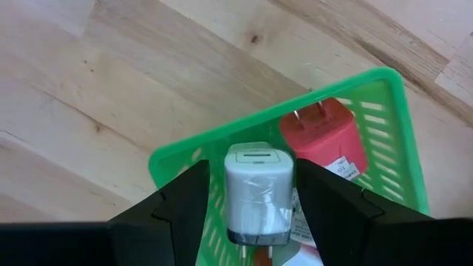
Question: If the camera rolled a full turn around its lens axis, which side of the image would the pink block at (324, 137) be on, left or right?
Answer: right

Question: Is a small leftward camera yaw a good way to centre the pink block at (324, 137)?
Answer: no

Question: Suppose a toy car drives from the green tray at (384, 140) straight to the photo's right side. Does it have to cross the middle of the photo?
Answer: no

